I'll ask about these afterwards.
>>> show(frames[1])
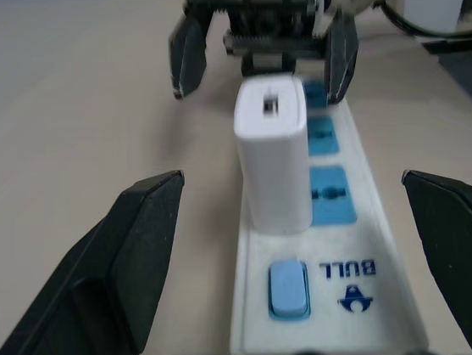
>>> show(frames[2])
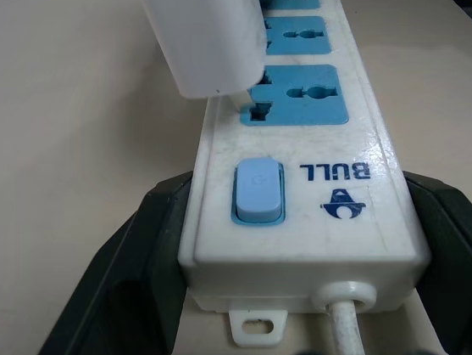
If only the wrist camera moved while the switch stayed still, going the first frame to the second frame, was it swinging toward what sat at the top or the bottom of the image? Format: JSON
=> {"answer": "the bottom"}
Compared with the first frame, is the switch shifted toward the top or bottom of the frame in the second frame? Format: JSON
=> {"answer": "top"}
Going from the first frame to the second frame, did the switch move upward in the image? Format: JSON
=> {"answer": "yes"}
